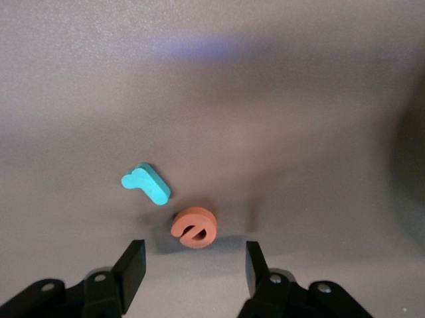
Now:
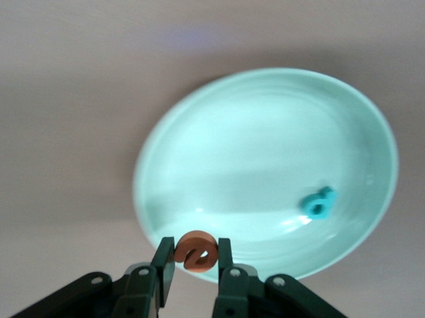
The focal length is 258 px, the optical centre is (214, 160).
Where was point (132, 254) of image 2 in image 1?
[367, 269]
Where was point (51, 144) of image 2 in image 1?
[279, 98]
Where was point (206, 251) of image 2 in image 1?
moved
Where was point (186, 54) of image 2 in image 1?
out of view
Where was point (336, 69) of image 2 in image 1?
out of view
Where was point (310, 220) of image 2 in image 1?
out of view
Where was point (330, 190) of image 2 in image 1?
out of view
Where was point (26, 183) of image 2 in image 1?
[228, 173]
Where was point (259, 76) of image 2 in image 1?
out of view
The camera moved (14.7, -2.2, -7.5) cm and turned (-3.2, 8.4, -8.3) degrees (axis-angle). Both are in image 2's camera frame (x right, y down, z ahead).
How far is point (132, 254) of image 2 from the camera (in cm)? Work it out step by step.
In image 1: (367, 269)
Lens distortion: small
With the camera's turn undone = (367, 269) rotated by (3.2, -8.4, 8.3) degrees = (303, 262)
Disparity in x = 303 − 132 = 171 px
Pixels from centre = 303 − 214 = 89 px
Depth = (focal length × move right − pixels from centre × move ahead) / disparity = (258 × 14.7 − 89 × (-7.5)) / 171 = (3792.6 − (-667.5)) / 171 = 4460.1 / 171 = 26.1 cm
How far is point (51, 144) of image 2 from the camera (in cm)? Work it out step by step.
In image 1: (279, 98)
Lens distortion: small
With the camera's turn undone = (279, 98) rotated by (3.2, -8.4, 8.3) degrees = (250, 92)
Disparity in x = 250 − 51 = 199 px
Pixels from centre = 250 − 214 = 36 px
Depth = (focal length × move right − pixels from centre × move ahead) / disparity = (258 × 14.7 − 36 × (-7.5)) / 199 = (3792.6 − (-270)) / 199 = 4062.6 / 199 = 20.4 cm
